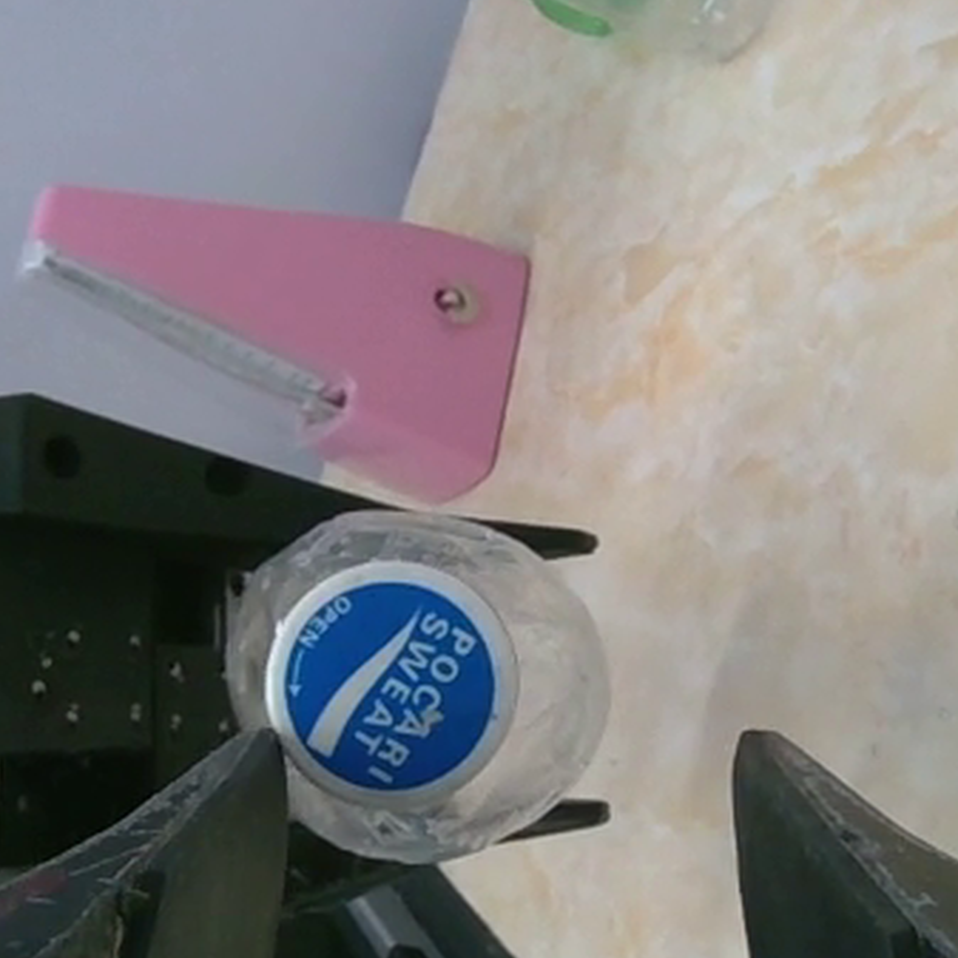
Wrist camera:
Prompt: What's the distance to the blue bottle cap near x=390, y=689 from the camera position? Answer in millimeters.
Response: ~143 millimetres

Prompt: Compared to 40 millimetres, is the blue bottle cap near x=390, y=689 wider?
Response: no

